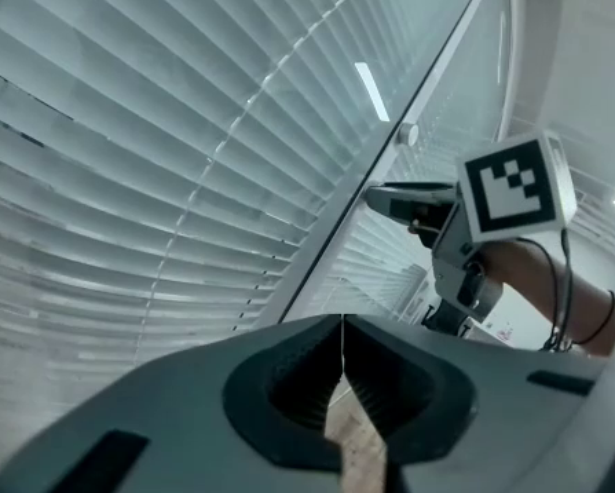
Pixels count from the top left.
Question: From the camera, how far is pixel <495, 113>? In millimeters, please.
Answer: 891 mm

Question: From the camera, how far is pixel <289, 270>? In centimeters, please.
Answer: 29.8 cm

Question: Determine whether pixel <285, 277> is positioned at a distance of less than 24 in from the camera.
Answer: yes

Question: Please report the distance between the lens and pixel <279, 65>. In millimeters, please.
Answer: 139 mm

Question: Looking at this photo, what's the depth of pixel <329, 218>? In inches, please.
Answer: 11.0 in

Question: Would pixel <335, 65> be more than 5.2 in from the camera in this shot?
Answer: yes

